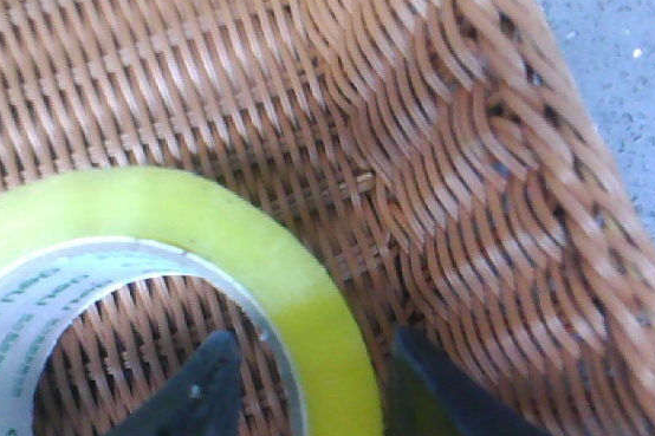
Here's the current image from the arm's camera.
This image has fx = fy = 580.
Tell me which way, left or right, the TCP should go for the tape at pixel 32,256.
Left

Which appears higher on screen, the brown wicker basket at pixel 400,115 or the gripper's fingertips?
The brown wicker basket at pixel 400,115

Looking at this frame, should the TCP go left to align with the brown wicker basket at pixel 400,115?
No

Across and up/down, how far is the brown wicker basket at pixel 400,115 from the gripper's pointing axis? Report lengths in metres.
0.025 metres right; 0.047 metres up

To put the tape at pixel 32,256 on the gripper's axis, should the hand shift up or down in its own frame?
Up

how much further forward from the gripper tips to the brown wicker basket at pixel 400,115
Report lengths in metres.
0.061 metres

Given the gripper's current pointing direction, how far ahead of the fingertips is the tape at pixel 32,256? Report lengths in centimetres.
1.1 centimetres

